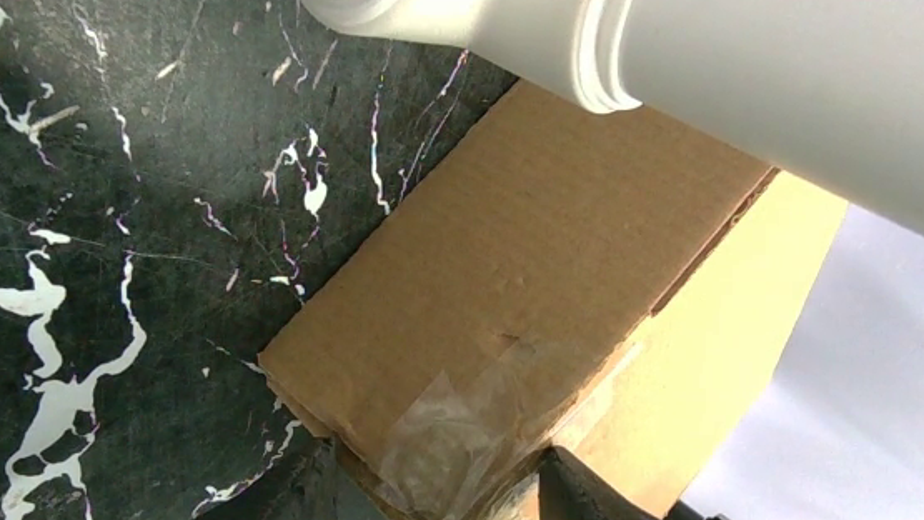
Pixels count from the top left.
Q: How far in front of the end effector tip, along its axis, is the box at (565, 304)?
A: around 2.3 cm
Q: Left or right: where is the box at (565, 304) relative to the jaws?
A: right
